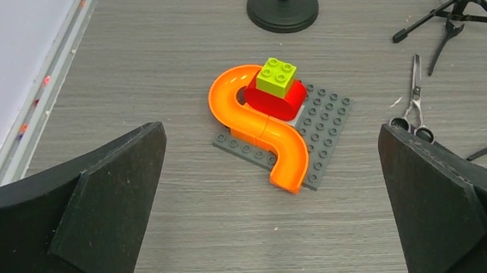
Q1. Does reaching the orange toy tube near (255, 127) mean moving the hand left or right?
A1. Left.

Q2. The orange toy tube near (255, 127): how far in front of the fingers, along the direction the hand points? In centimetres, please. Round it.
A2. 15 cm.

